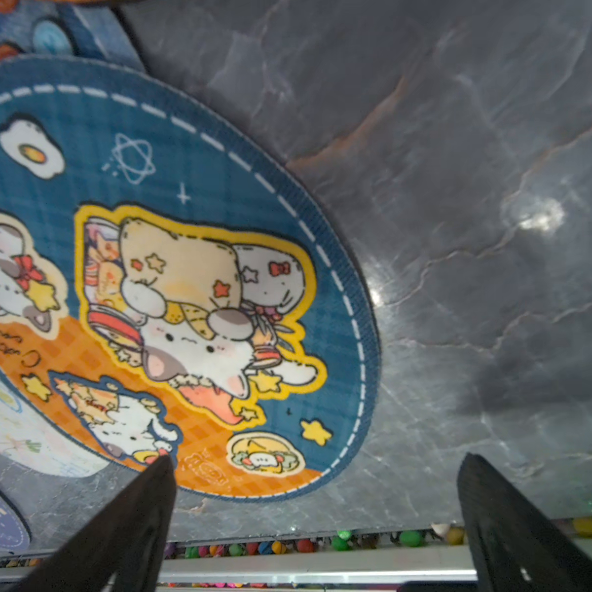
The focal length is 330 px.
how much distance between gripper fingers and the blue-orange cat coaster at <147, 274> approx. 80mm
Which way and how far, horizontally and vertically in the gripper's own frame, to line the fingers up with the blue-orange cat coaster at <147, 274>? left: 56mm, up: 43mm
